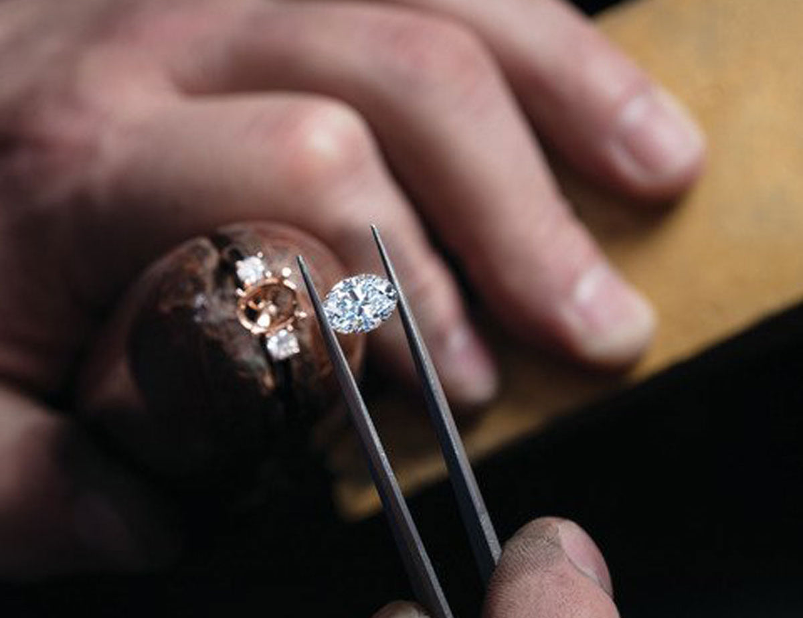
Can u tell how long the ring setting is
Use centimetres. Number only.
1.6
nearer the camera? the tweezers arm at column 448, row 438 or the ring setting
tweezers arm
If you measured straight from the ring setting at column 268, row 305 to the tweezers arm at column 448, row 438 with a ruler, what would you get in centimetres? Number only.
4.9
Estimate the distance between the camera and the faceted gemstone at column 360, row 303. Use centimetres. Number only.
26.3
